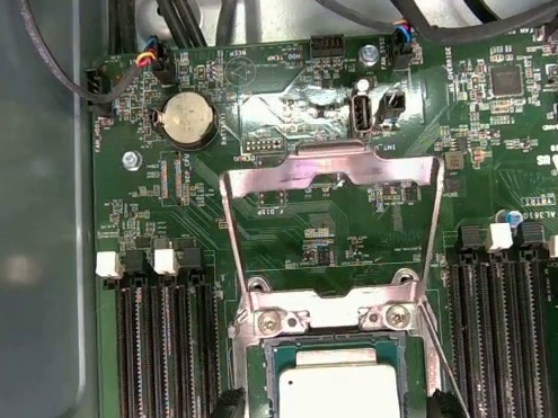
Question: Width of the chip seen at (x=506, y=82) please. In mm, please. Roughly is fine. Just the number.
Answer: 11

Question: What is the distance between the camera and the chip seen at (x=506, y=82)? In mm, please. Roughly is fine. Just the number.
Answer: 169

